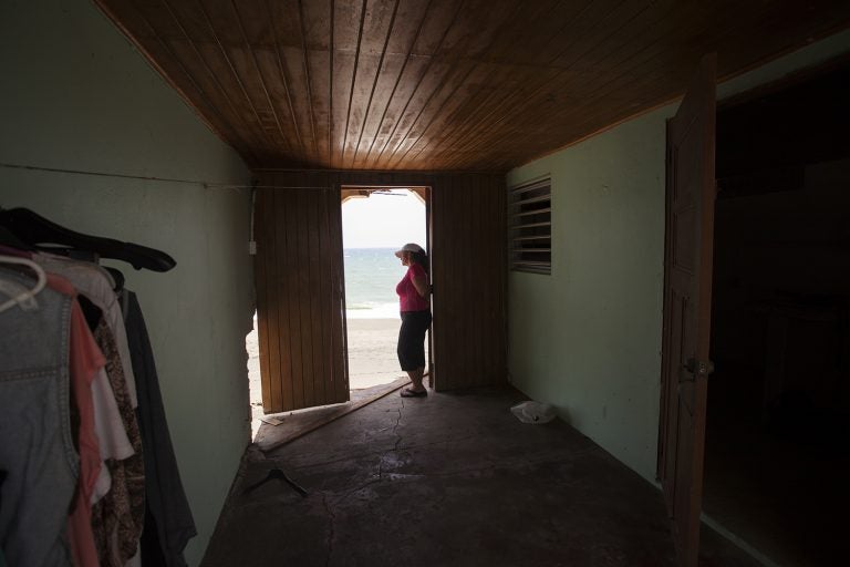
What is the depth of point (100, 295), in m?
0.93
